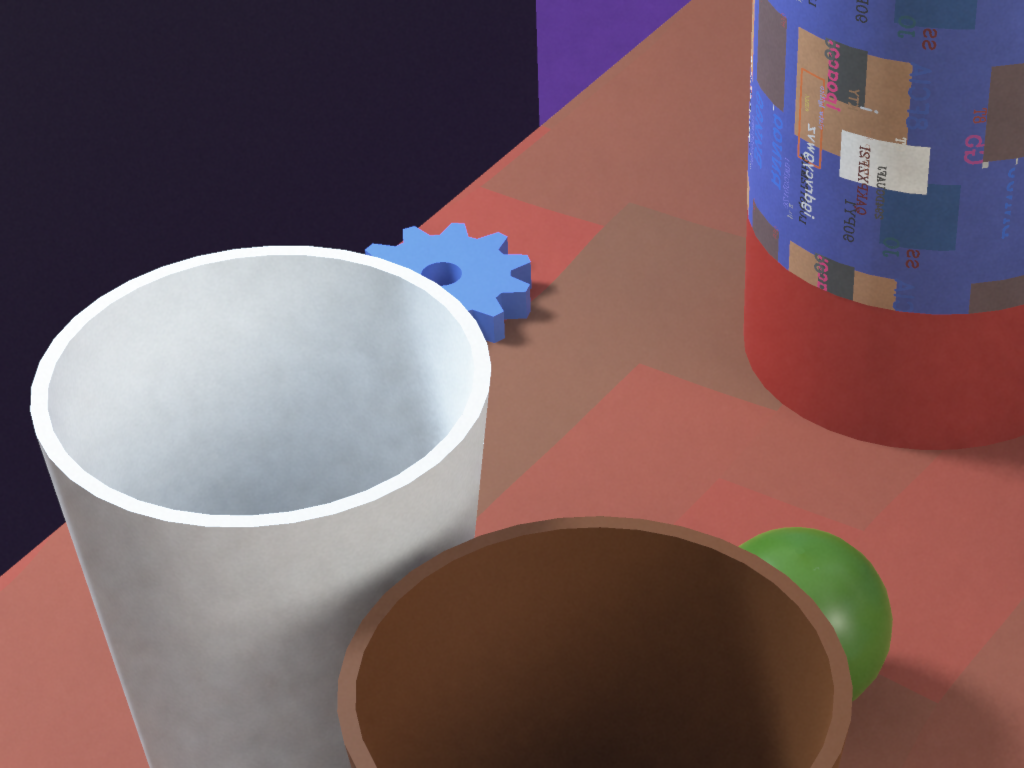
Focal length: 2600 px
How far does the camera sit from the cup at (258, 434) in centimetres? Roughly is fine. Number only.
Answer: 52
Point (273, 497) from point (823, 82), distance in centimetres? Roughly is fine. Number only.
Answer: 15
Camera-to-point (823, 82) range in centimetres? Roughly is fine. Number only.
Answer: 57
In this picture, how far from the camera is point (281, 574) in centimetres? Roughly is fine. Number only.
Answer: 45
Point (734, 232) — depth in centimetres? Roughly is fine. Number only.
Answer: 69
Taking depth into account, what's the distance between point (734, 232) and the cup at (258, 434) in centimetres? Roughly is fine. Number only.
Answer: 21
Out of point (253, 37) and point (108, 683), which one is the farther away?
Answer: point (253, 37)
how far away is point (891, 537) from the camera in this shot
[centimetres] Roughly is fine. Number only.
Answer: 59
